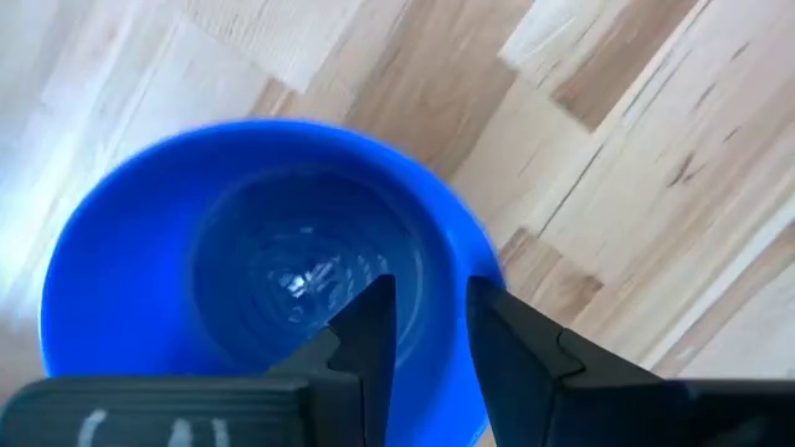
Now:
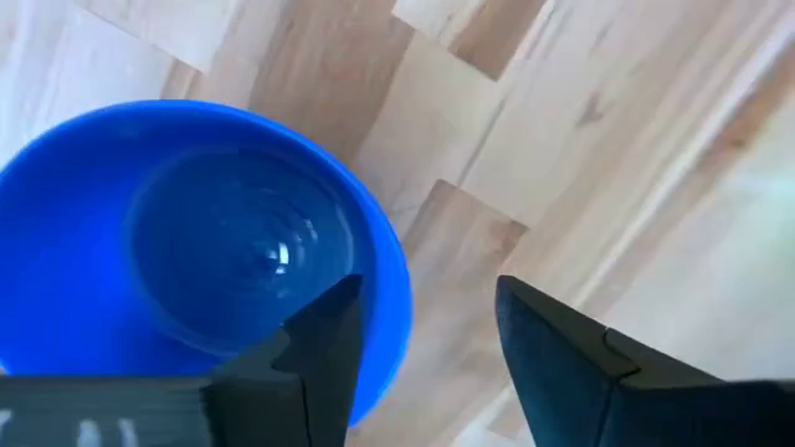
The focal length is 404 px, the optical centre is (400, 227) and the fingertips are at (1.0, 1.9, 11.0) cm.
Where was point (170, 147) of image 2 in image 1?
[257, 165]
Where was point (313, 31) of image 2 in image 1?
[417, 64]
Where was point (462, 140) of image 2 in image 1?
[550, 189]
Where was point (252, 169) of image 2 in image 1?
[334, 195]
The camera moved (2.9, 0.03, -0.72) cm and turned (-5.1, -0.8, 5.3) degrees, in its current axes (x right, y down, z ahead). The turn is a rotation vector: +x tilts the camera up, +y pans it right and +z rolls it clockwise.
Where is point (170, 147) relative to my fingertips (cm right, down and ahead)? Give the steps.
Match in image 1: (257, 165)
Lens distortion: small
With the camera's turn undone = (257, 165) rotated by (5.1, 0.8, -5.3) degrees = (254, 142)
Shift in x = 254 - 170 = 84 px
Pixels from centre = 254 - 400 = -146 px
Depth = (focal length · move right - pixels from centre · move ahead) / shift = (404 · 2.9 - (-146) · (-0.72)) / 84 = (1171.6 - 105.12) / 84 = 1066.48 / 84 = 12.7 cm
Right of the camera = (x - centre x) · depth / focal length = (170 - 400) · 12.7 / 404 = -7.2 cm
Down from the camera = (y - centre y) · depth / focal length = (147 - 227) · 12.7 / 404 = -2.5 cm
Offset = (right, down, depth) - fingertips = (-7.2, -2.5, 12.7) - (1.0, 1.9, 11.0) = (-8.2, -4.4, 1.7) cm
Between the fingers? no
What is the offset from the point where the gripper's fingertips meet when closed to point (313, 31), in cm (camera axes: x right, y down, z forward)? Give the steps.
Match in image 1: (417, 64)
Lens distortion: small
With the camera's turn undone = (417, 64) rotated by (5.1, 0.8, -5.3) degrees = (406, 19)
Shift in x = 406 - 313 = 93 px
Pixels from centre = 406 - 400 = 6 px
Depth = (focal length · move right - pixels from centre · move ahead) / shift = (404 · 2.9 - 6 · (-0.72)) / 93 = (1171.6 - (-4.32)) / 93 = 1175.92 / 93 = 12.6 cm
Right of the camera = (x - centre x) · depth / focal length = (313 - 400) · 12.6 / 404 = -2.7 cm
Down from the camera = (y - centre y) · depth / focal length = (31 - 227) · 12.6 / 404 = -6.1 cm
Offset = (right, down, depth) - fingertips = (-2.7, -6.1, 12.6) - (1.0, 1.9, 11.0) = (-3.7, -8.0, 1.6) cm
Between the fingers? no
